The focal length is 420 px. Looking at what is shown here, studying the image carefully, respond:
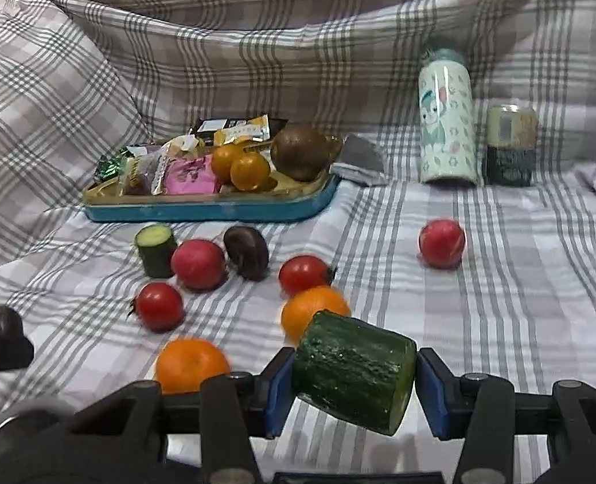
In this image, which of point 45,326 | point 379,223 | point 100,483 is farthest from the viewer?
point 379,223

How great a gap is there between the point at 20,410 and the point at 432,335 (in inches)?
10.37

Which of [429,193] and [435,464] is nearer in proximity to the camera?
[435,464]

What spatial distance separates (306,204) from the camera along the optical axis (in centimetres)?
39.9

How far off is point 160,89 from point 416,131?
1.258 feet

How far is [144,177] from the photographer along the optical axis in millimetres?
439

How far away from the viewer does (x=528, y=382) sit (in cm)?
20.6

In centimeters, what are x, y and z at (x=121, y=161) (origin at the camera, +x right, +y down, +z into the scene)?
(-22.3, -9.9, 50.0)

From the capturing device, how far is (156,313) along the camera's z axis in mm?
279

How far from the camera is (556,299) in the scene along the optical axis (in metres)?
0.261

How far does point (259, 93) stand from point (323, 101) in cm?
9.3

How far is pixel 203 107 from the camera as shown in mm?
604

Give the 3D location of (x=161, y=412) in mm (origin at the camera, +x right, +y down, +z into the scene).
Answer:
(-31, 36, 85)

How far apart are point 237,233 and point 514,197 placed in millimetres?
279

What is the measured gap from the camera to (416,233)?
1.193 ft

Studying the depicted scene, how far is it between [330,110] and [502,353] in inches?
16.91

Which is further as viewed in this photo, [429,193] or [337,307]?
[429,193]

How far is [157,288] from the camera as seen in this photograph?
28.5 centimetres

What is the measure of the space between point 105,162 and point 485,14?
49.4cm

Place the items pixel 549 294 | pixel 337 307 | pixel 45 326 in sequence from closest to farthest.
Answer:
pixel 337 307 → pixel 549 294 → pixel 45 326

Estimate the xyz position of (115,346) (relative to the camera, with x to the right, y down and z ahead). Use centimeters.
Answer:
(-13.0, 7.1, 27.5)

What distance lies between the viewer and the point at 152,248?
0.333m

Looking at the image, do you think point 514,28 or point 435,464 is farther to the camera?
point 514,28
